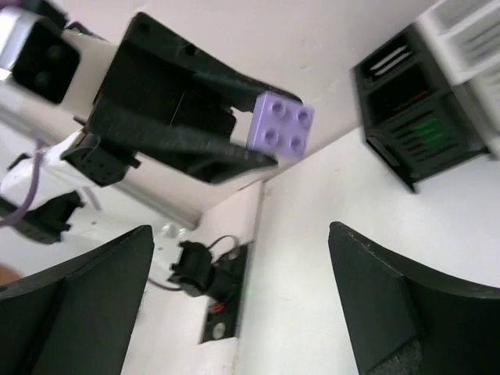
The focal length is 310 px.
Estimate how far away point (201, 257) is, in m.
0.58
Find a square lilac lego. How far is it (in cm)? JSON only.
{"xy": [282, 121], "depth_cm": 17.7}
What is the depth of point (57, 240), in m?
0.49
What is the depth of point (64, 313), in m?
0.08
